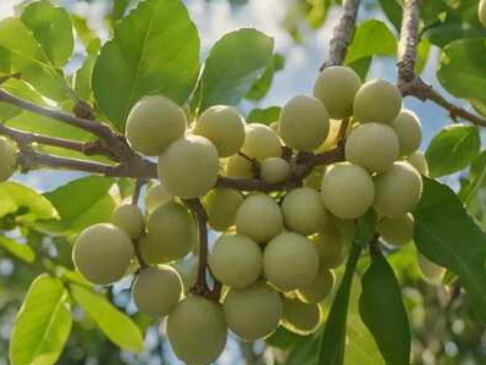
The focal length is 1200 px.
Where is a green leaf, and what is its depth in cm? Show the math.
Position in the image: (233, 67)
Opposite edges: (198, 108), (263, 33)
Apparent span = sqrt((263 - 198)^2 + (108 - 33)^2) = 99 px
Real span: about 4.3 cm
Distance = focal length * real span / apparent span = 1200 * 4.3 / 99 = 52.1 cm
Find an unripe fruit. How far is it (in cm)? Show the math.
Position in the image: (189, 167)
Opposite edges: (172, 193), (206, 139)
Apparent span = sqrt((206 - 172)^2 + (193 - 139)^2) = 64 px
Real span: about 2.3 cm
Distance = focal length * real span / apparent span = 1200 * 2.3 / 64 = 43.1 cm
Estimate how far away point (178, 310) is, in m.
0.468
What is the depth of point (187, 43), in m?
0.473
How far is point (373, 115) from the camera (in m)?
0.473
